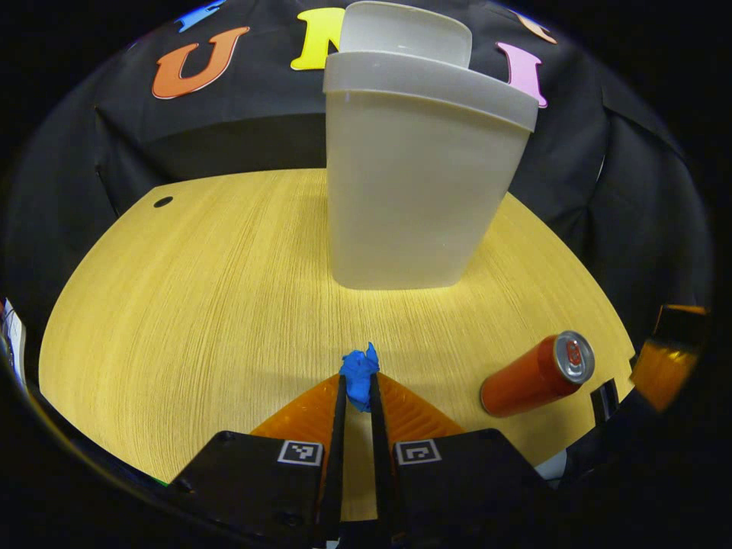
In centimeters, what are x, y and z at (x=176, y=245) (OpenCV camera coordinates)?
(-28.6, -5.2, 28.6)

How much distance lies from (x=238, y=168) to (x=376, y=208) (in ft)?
1.509

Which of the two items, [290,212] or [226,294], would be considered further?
[290,212]

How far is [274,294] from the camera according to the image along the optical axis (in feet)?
0.799

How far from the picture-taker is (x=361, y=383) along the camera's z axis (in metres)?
0.137

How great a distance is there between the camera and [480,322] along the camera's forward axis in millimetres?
243

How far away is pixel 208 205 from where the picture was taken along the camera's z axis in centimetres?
37.2

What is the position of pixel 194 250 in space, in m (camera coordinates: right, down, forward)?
(-0.242, -0.041, 0.281)

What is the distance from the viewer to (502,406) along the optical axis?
5.80 inches

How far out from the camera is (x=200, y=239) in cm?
29.9

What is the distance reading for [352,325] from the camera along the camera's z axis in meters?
0.228

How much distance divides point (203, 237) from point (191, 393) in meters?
0.254

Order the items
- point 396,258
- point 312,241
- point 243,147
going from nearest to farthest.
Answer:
point 396,258
point 312,241
point 243,147

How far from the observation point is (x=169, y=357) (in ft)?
0.557

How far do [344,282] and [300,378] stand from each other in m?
0.120

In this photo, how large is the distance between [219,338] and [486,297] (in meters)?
0.299

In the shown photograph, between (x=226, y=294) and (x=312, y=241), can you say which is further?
(x=312, y=241)

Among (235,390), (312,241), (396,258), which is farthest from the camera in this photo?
(312,241)

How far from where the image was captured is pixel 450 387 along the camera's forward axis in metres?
0.186

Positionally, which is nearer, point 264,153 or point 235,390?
point 235,390

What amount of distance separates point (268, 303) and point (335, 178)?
15.3 cm

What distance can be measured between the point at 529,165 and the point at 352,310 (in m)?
0.591

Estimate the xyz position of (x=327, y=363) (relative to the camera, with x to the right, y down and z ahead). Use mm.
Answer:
(-33, 87, 195)
